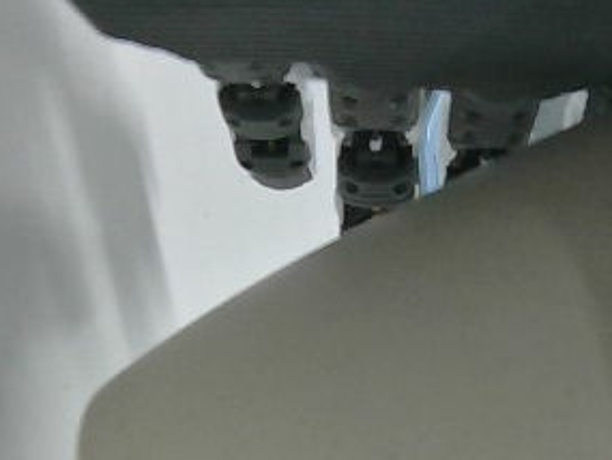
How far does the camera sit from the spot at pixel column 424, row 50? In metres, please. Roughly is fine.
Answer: The depth is 0.09 m.
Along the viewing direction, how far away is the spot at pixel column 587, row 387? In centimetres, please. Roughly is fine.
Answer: 10 cm from the camera.
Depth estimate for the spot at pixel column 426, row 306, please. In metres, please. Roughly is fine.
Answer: Maybe 0.11 m.
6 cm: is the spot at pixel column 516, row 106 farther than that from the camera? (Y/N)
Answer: Y.
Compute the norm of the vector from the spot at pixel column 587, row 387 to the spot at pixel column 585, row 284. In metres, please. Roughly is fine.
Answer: It comes to 0.01 m.
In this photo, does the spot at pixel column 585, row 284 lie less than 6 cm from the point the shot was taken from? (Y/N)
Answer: N.
